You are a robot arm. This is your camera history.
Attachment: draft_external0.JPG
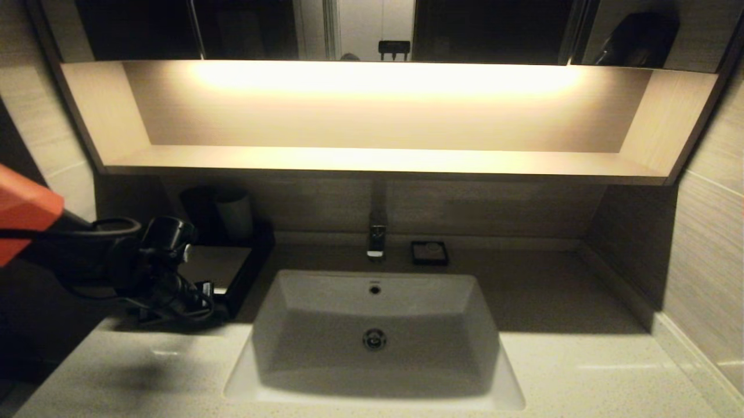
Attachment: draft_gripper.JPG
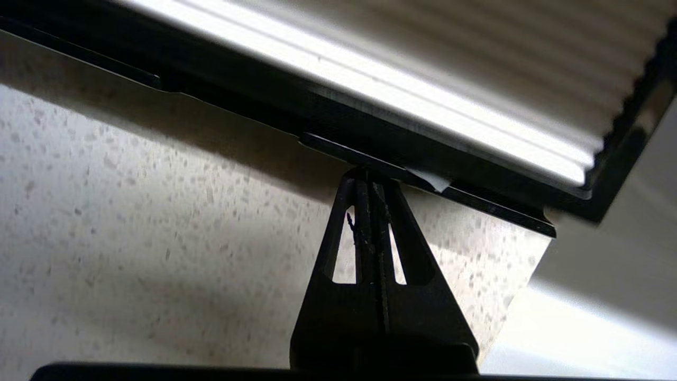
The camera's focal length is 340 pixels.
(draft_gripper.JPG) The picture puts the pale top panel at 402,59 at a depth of 9 cm.
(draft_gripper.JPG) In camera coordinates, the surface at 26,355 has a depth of 18 cm.
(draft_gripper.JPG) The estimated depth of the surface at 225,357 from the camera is 18 cm.
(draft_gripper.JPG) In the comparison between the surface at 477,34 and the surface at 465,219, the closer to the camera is the surface at 477,34.
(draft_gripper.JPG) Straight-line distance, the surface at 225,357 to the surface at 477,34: 19 cm.
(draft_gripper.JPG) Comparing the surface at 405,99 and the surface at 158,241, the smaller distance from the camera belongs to the surface at 405,99.
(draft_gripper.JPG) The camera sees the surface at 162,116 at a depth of 16 cm.
